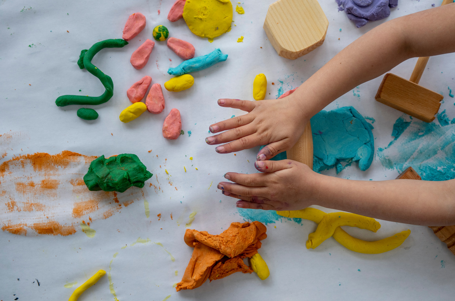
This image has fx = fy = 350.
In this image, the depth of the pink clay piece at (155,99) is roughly 40.7 centimeters.
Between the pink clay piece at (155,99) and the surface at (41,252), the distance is 21.9 centimeters.
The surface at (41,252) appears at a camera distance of 40.5 centimeters.
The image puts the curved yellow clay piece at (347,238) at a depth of 40.8 centimeters.
